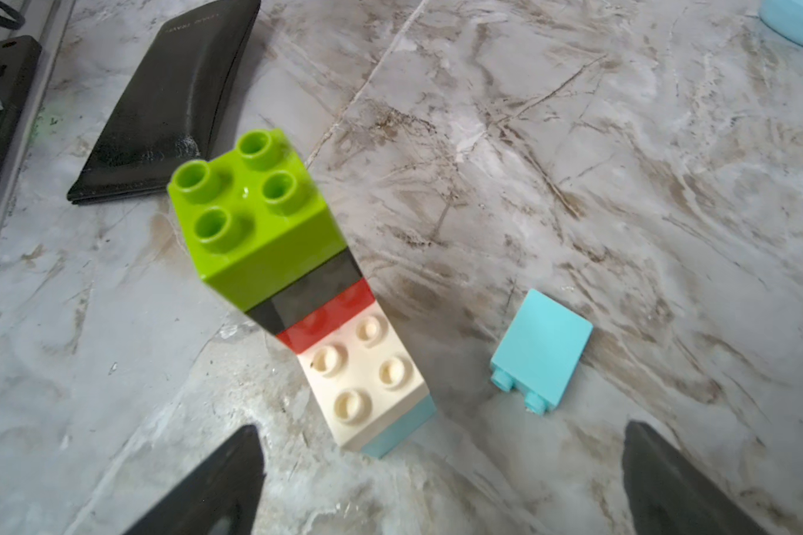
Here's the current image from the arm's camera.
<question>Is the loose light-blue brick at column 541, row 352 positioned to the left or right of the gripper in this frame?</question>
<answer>I'm going with right.</answer>
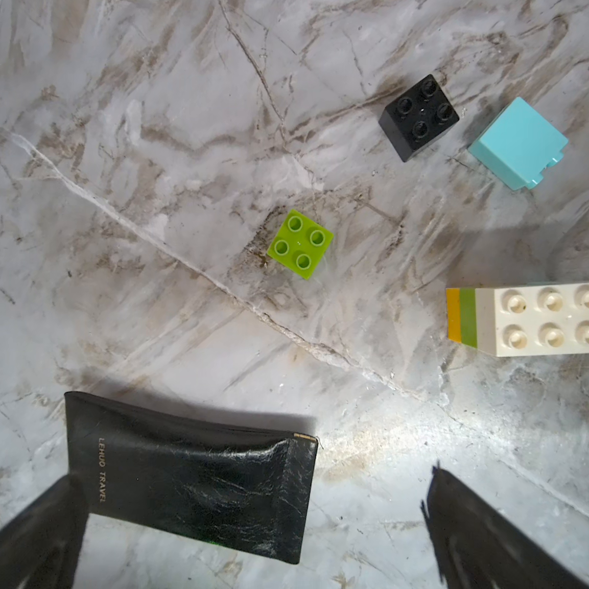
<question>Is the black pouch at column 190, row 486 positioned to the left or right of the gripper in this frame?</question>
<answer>I'm going with left.</answer>
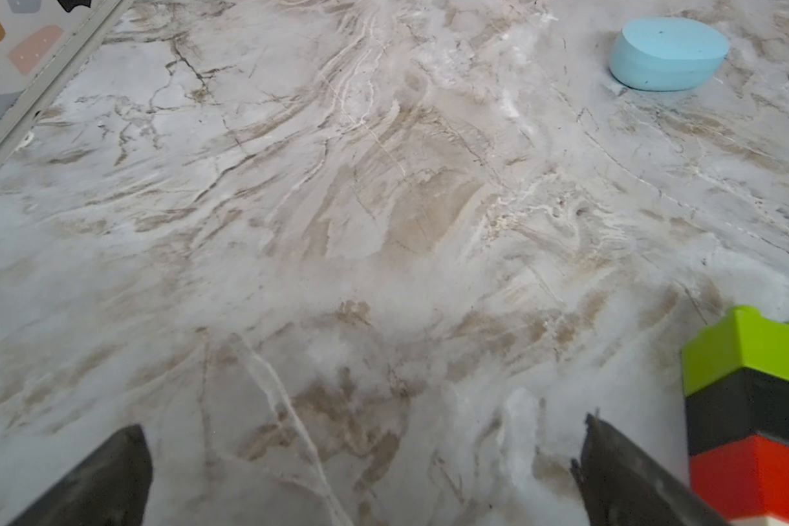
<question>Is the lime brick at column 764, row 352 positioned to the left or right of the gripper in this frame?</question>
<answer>I'm going with right.</answer>
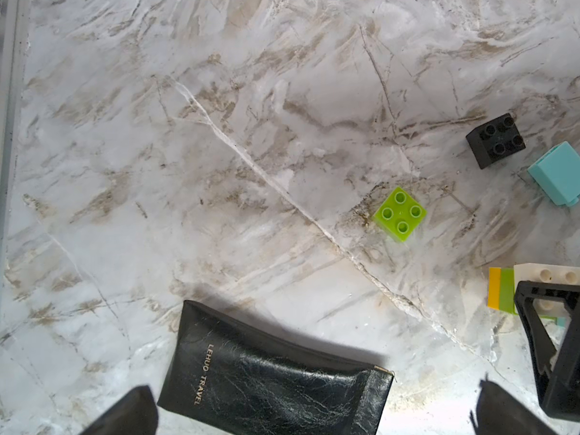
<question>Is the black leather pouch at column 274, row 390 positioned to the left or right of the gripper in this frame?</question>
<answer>I'm going with left.</answer>
